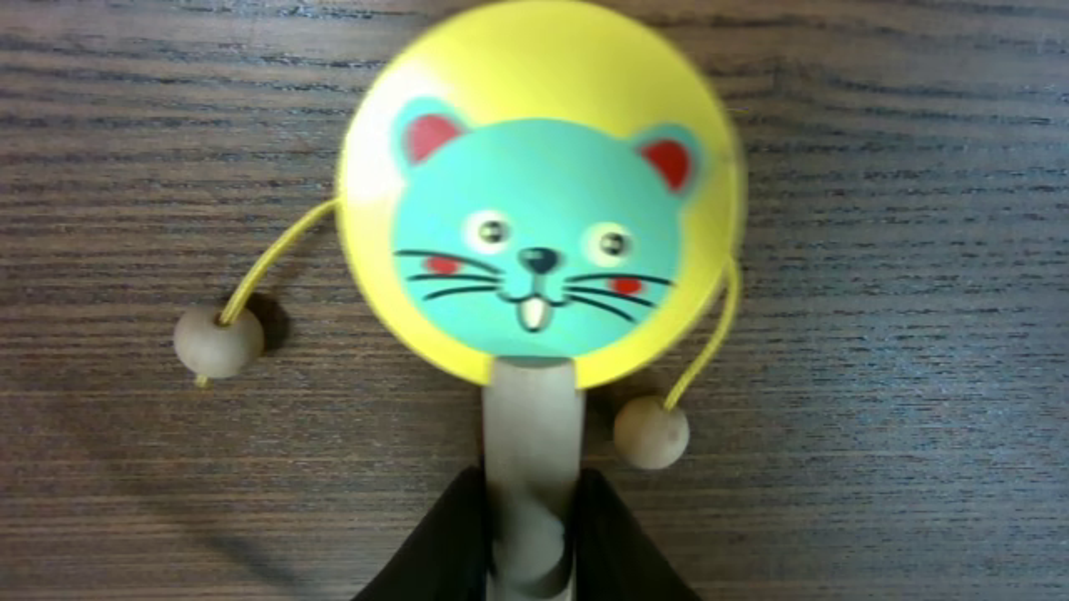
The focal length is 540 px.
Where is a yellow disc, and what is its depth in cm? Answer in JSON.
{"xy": [543, 174], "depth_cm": 6.3}
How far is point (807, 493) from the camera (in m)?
0.102
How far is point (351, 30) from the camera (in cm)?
6.9
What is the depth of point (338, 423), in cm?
9.7
